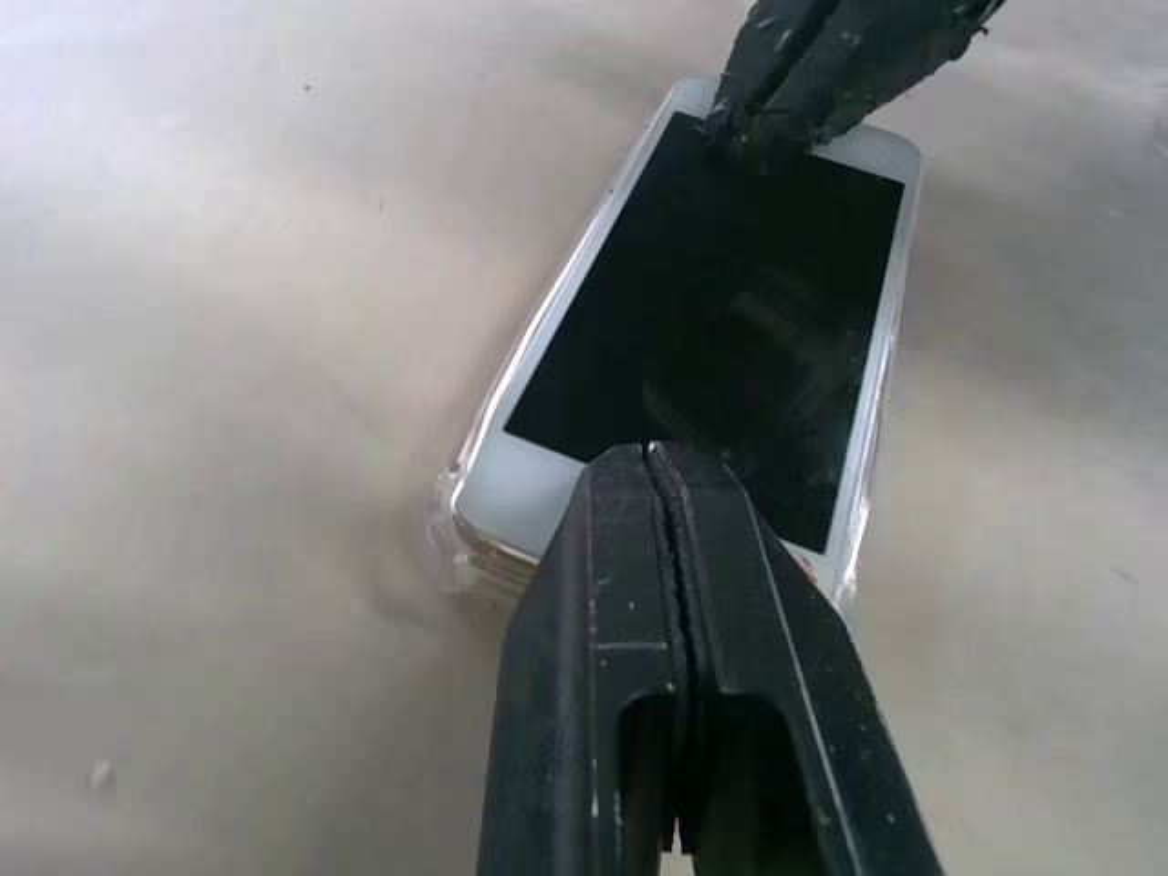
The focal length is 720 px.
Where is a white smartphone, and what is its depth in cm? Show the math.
Position in the image: (719, 314)
Edge pixels: (541, 306), (887, 365)
Size in pixels = sqrt((887 - 541)**2 + (365 - 306)**2) = 351 px
True size ~ 6.1 cm
Depth = focal length * true size / size in pixels = 720 * 6.1 / 351 = 12.5 cm
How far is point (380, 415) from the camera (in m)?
0.110
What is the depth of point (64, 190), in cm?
12.9
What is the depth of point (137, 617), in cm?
8.9
